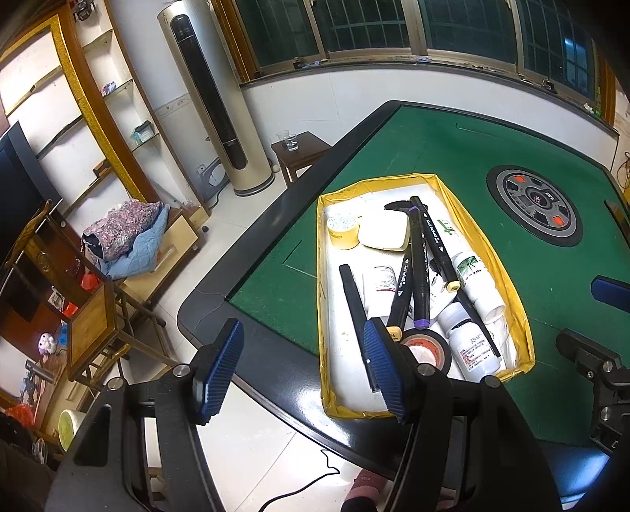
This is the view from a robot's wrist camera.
Is the spot at [346, 384] more distant from the camera than 100 mm? -> yes
From the camera's point of view, how much farther is the spot at [245, 129] than the spot at [312, 390] in mm? -> 1287
How far is the spot at [346, 384] to the spot at [330, 363] in mm? -> 25
